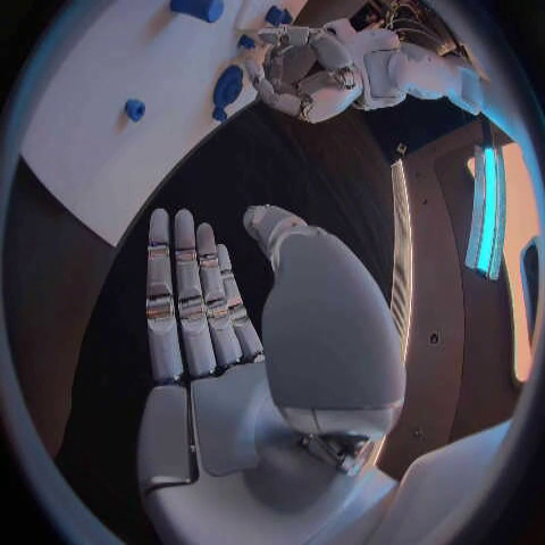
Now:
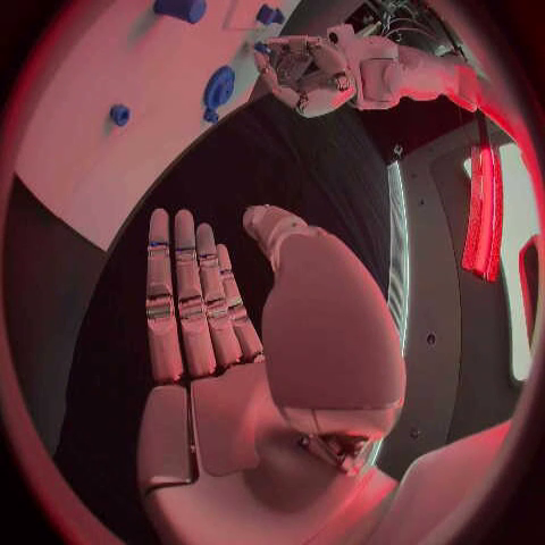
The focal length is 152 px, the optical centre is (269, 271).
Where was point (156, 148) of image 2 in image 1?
[166, 145]
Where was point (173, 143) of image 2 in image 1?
[182, 141]
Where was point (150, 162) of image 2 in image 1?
[160, 160]
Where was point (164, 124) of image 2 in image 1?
[174, 121]
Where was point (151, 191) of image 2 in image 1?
[160, 188]
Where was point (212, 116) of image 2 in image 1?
[221, 115]
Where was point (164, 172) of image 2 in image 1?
[173, 169]
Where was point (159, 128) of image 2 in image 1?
[170, 126]
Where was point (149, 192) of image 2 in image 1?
[158, 189]
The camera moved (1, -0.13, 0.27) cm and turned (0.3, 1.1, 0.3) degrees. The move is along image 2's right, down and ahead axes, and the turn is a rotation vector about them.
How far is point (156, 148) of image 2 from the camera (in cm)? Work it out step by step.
Same point in image 1: (166, 145)
Lens distortion: too large to triangulate
Depth by eye ~ 14.0 cm
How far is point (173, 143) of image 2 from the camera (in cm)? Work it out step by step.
Same point in image 1: (182, 141)
Lens distortion: too large to triangulate
Depth by eye ~ 16.7 cm
